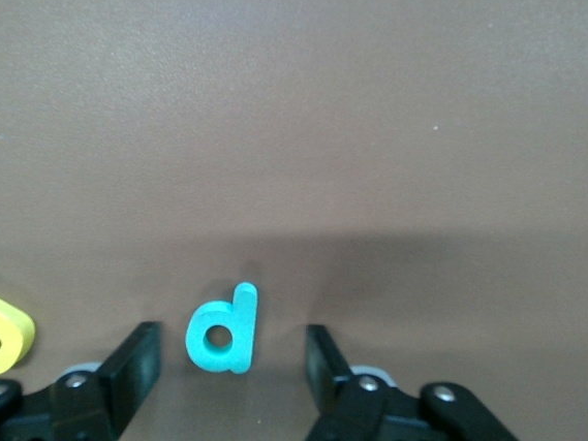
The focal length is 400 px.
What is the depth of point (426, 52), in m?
0.140
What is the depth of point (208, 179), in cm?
14.5
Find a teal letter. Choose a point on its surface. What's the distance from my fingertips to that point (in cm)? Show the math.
Where the fingertips would meet: pixel (235, 340), depth ≈ 16.4 cm
Teal letter: pixel (237, 316), depth ≈ 14.3 cm
Forward = object depth - fingertip depth = 14.3 - 16.4 = -2.1 cm
Right of the fingertips ≈ 0.2 cm
Down from the fingertips ≈ -1.6 cm
Straight-line distance = √(forward² + right² + down²) = √((-2.1)² + 0.2² + (-1.6)²) = 2.6 cm
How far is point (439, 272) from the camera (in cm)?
14.6
